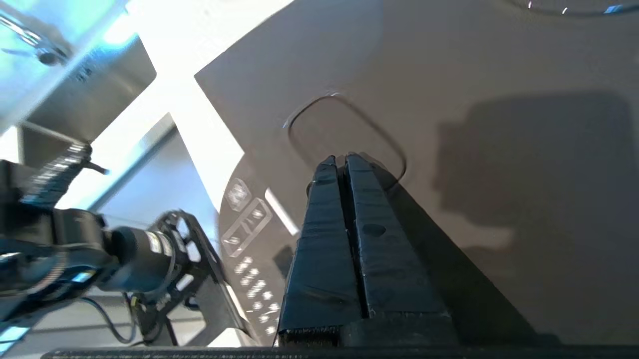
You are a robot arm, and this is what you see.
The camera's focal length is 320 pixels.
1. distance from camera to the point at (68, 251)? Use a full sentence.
From where the picture was taken, the point at (68, 251) is about 33.8 cm away.
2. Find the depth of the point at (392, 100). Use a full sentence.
From the viewpoint of this photo, the point at (392, 100) is 21.8 cm away.
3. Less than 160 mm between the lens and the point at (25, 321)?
No
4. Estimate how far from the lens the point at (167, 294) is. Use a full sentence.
The distance from the camera to the point at (167, 294) is 48.1 cm.
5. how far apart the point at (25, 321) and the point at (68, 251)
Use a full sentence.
Taking depth into account, the point at (25, 321) and the point at (68, 251) are 12.1 cm apart.
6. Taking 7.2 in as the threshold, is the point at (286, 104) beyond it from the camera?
Yes
